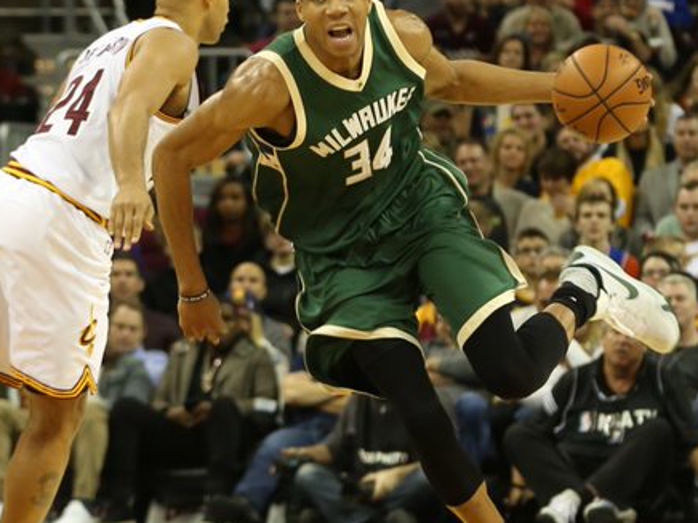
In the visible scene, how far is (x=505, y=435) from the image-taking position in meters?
13.4

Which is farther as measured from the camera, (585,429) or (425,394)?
(585,429)

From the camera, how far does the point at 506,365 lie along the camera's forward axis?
743cm

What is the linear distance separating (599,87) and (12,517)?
88.9 inches

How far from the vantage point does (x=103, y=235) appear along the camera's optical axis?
26.8 feet

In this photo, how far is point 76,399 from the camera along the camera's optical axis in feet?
26.5

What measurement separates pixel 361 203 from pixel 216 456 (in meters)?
6.92

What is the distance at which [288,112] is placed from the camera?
7.52 meters

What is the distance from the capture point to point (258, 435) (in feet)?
48.1

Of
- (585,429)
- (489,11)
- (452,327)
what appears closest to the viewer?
(452,327)

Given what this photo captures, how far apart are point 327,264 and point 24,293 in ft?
3.19

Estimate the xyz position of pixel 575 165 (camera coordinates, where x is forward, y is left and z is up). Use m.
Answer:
(15.72, -1.37, 0.58)

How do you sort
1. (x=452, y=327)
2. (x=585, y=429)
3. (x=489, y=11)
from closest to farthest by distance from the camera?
(x=452, y=327) < (x=585, y=429) < (x=489, y=11)

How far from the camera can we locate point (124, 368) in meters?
15.0

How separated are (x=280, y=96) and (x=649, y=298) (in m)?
1.40

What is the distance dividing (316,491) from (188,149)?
265 inches

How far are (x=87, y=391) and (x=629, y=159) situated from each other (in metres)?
8.36

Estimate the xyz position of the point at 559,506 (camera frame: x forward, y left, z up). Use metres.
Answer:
(12.95, -1.05, -1.22)

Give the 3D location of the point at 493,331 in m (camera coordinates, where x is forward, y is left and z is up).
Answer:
(7.46, -0.42, -0.20)

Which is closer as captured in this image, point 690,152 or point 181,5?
point 181,5

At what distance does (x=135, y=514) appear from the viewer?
48.9 ft

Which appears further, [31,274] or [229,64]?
[229,64]

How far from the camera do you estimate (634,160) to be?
52.9 feet
